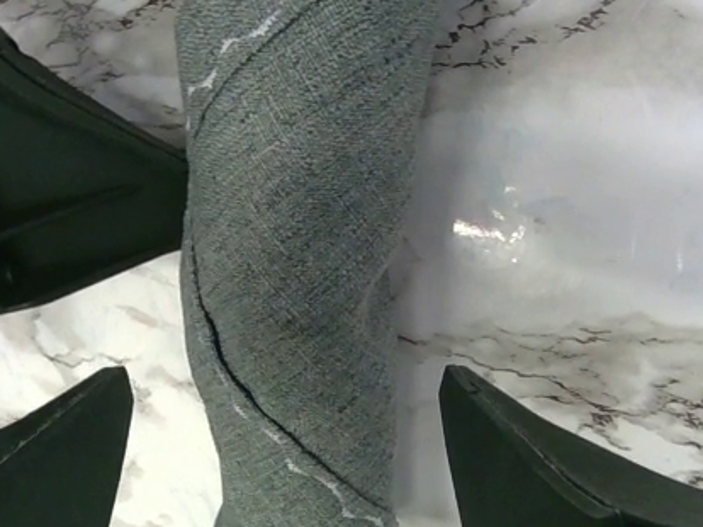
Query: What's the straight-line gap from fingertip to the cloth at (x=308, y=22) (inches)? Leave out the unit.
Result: 3.0
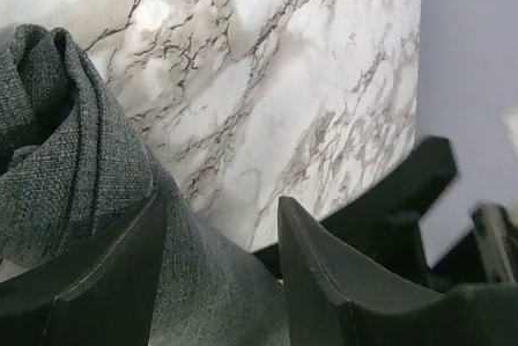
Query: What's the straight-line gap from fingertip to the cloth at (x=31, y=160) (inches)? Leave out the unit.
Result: 2.3
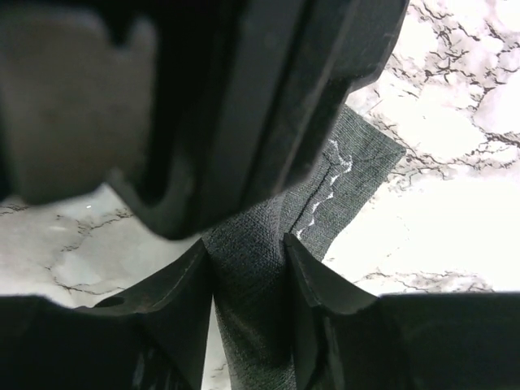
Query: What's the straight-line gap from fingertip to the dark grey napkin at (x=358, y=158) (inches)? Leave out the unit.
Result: 2.7
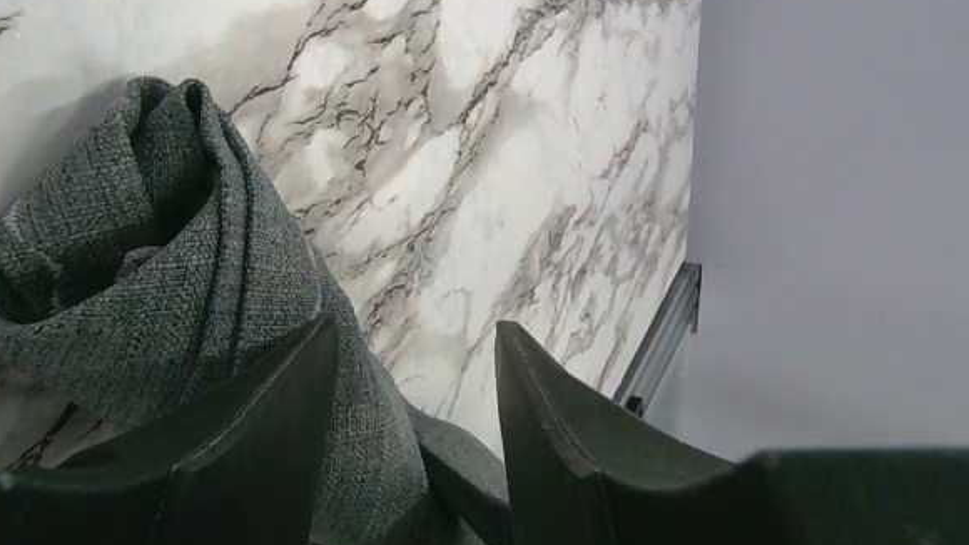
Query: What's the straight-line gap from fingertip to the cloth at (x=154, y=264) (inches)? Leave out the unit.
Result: 2.3
